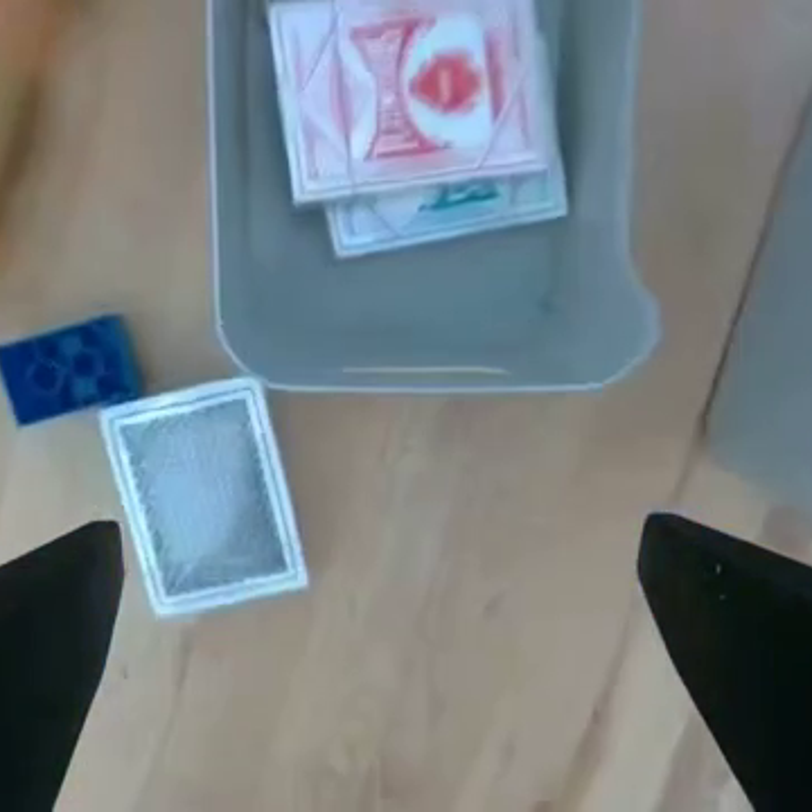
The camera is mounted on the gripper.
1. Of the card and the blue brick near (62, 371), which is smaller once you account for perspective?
the blue brick
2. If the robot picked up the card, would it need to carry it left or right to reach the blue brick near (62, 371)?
left
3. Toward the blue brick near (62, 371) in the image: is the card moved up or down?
up
